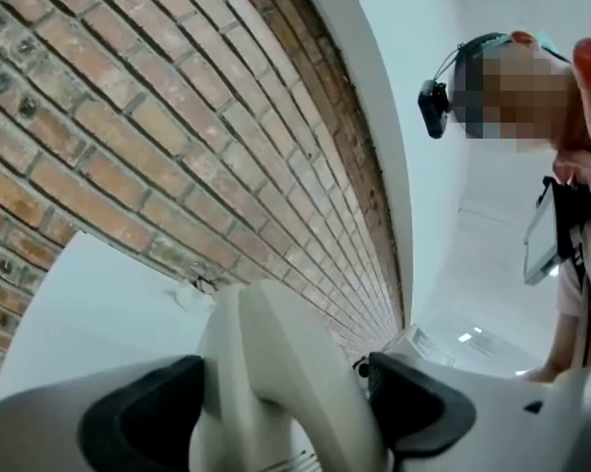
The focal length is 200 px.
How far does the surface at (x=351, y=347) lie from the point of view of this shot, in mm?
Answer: Roughly 1301 millimeters.
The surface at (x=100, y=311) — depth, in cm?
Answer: Its depth is about 14.1 centimeters.
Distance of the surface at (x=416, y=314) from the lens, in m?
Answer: 2.340 meters or so.
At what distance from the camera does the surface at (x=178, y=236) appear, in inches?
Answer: Estimated at 13.8 inches.
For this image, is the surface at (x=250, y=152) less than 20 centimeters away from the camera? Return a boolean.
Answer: false
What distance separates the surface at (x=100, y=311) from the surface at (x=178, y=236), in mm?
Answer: It's about 224 millimeters.
